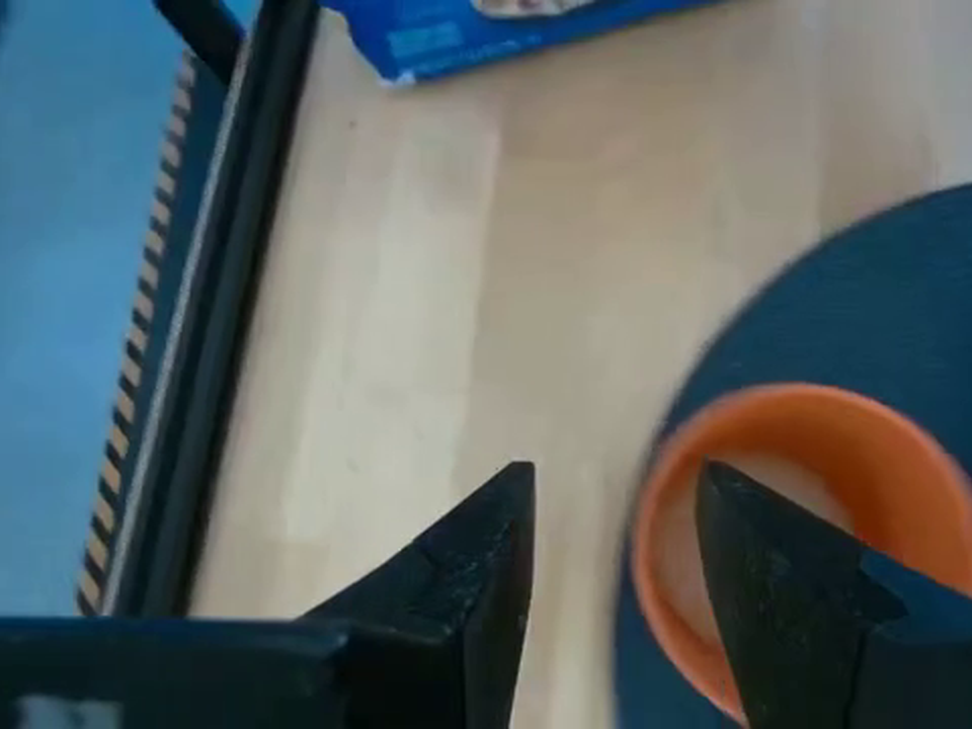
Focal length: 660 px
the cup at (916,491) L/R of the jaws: Right.
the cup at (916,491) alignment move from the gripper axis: 9.3 cm right, 4.0 cm down.
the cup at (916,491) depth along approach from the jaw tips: 6.6 cm.
